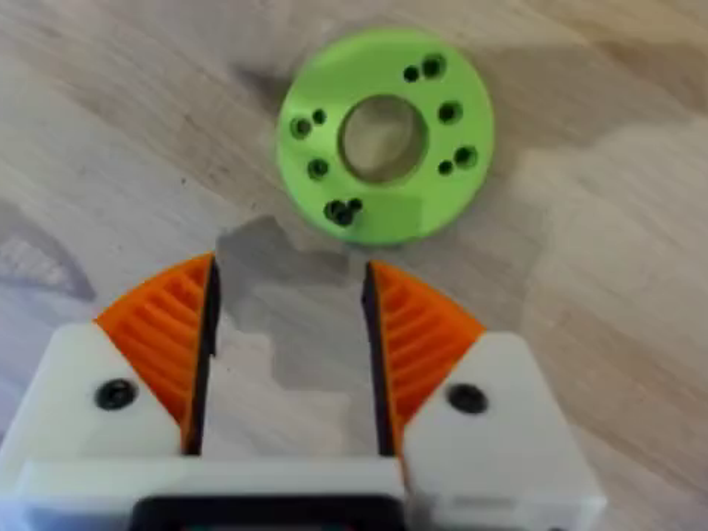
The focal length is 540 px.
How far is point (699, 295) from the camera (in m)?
0.24
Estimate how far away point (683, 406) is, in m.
0.25
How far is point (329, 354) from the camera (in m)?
0.27
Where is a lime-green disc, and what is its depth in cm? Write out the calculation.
Location: (394, 64)
Opposite edges: (385, 28), (385, 244)
Apparent size = 244 - 28 = 216 px
Actual size ≈ 8.9 cm
Depth = focal length * actual size / apparent size = 540 * 8.9 / 216 = 22.2 cm
